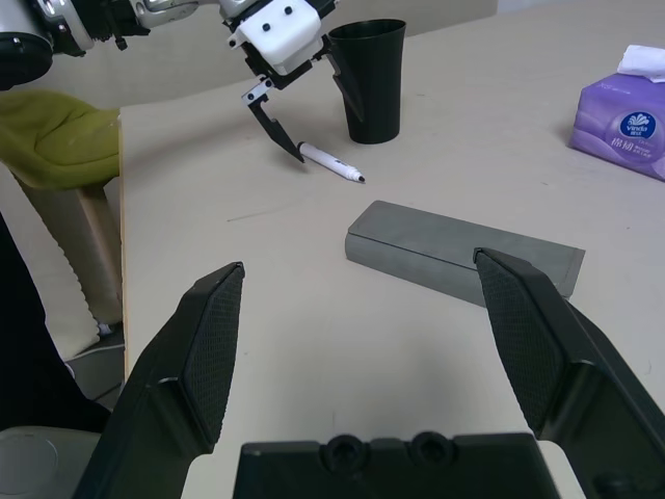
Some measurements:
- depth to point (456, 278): 274 mm
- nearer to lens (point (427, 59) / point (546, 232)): point (546, 232)
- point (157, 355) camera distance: 85 mm
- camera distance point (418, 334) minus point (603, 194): -83 mm
